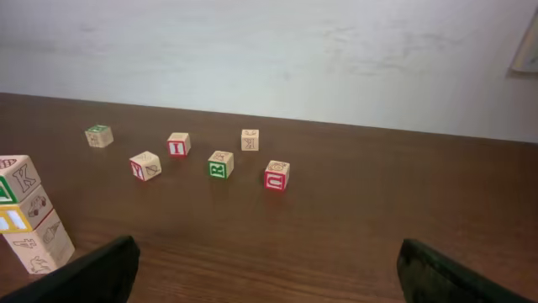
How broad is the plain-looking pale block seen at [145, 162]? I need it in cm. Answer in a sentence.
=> Width-wise, the plain-looking pale block seen at [145, 162] comes in at 4.2 centimetres.
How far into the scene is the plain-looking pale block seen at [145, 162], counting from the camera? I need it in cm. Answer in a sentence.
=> In this image, the depth of the plain-looking pale block seen at [145, 162] is roughly 39.9 centimetres.
